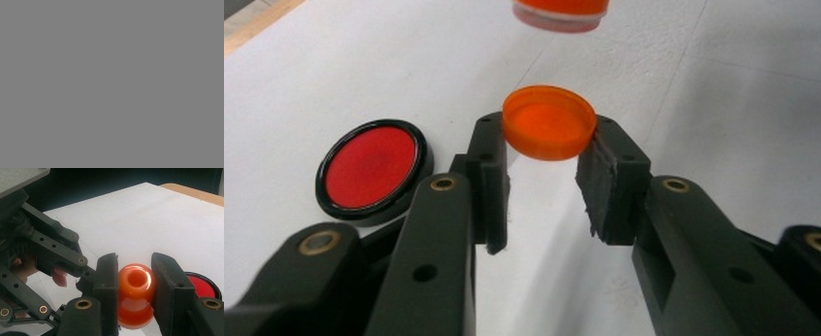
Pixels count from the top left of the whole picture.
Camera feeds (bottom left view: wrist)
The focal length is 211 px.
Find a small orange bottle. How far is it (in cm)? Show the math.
Pixel: (136, 292)
Opposite edges: (135, 328), (137, 263)
Size in pixels = √((137 - 135)² + (328 - 263)²) = 65 px
True size ≈ 3.0 cm
Distance = focal length × true size / size in pixels = 211 × 3.0 / 65 = 9.7 cm
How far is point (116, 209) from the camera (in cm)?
47.6
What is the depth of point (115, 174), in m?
0.80
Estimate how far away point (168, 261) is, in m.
0.10
